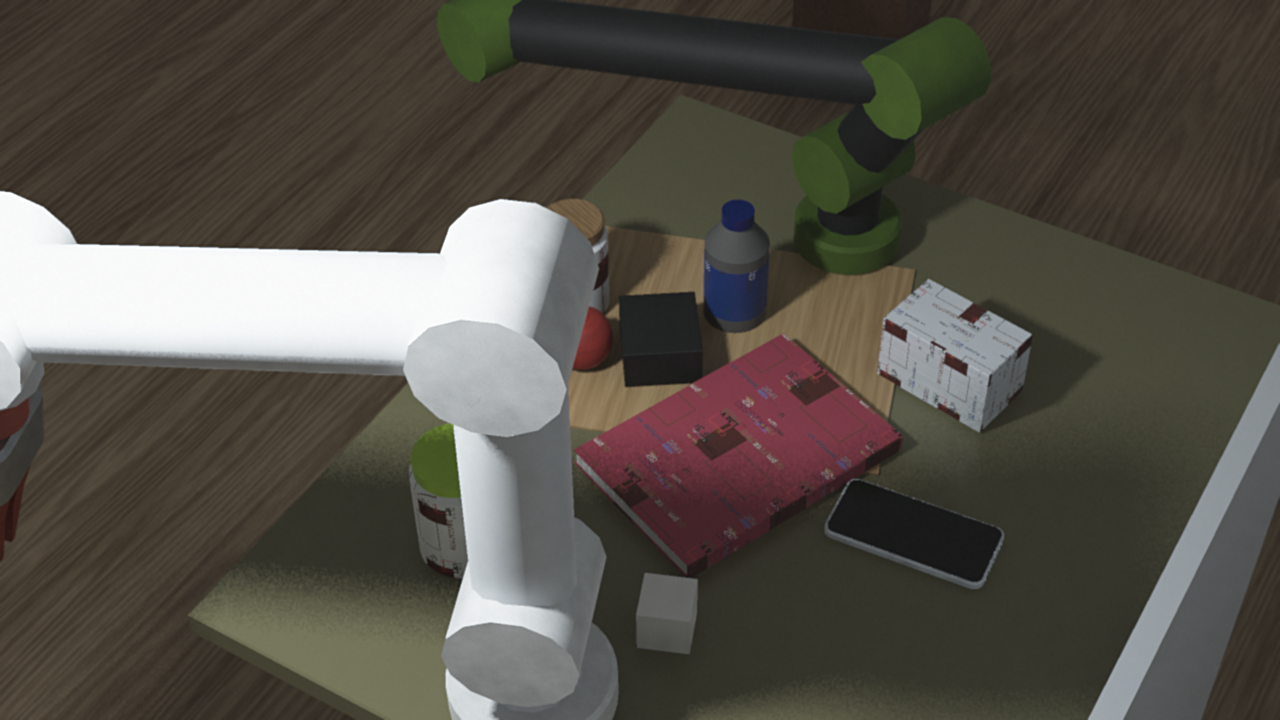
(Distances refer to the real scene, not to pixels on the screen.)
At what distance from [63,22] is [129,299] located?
2.494m

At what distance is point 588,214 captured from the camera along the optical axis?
5.640 ft

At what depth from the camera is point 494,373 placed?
1143 millimetres

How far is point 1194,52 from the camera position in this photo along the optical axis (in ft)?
11.114

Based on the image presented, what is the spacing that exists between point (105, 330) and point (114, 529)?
150.7cm

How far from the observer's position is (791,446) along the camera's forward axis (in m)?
1.636

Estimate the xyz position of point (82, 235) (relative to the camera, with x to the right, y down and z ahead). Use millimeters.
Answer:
(-911, -203, 3071)

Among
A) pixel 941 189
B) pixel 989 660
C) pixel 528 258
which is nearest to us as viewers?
pixel 528 258

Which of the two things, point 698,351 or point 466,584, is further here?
point 698,351

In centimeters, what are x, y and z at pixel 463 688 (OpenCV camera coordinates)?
(-13.6, 25.2, 144.4)

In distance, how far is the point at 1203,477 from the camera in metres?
1.632

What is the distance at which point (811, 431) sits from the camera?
164.9cm

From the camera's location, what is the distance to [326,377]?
283.5 cm

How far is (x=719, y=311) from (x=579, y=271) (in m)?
0.577

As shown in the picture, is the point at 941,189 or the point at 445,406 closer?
the point at 445,406

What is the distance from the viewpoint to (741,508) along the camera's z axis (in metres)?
1.587

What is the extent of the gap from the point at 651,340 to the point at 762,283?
12.1 centimetres
